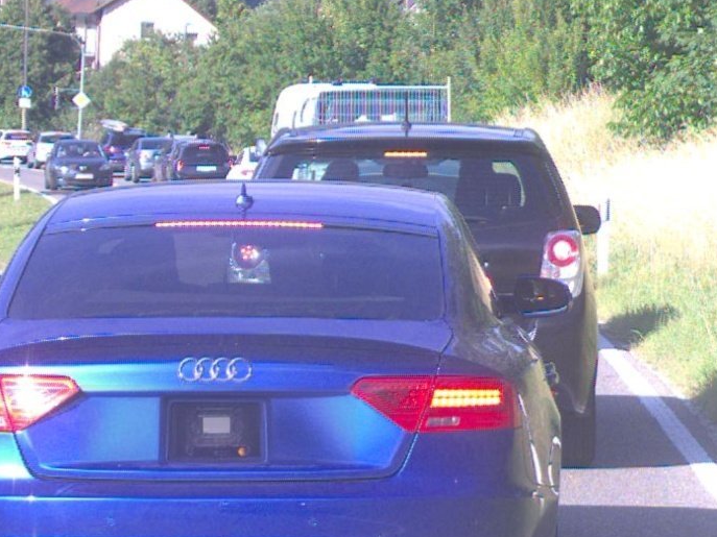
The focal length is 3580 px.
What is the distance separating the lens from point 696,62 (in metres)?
70.1

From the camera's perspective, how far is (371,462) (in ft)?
30.2

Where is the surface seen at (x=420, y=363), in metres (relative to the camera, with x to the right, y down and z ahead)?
(0.16, 0.24, 9.23)

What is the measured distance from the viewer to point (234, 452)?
30.7 feet

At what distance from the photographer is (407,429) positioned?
363 inches

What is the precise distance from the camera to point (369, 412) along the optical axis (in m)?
9.23

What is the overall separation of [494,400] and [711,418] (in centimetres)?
1062

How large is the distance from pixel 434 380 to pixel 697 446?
889cm

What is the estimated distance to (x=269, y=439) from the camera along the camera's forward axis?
9.26 metres

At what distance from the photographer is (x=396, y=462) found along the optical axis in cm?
922

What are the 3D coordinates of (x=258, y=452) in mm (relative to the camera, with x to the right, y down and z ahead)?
(-259, 473, 9323)

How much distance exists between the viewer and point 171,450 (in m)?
9.24

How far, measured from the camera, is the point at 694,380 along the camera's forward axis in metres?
23.3

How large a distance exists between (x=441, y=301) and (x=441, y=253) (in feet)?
0.41

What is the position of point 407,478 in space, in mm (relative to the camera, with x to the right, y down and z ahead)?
(125, 533, 9187)
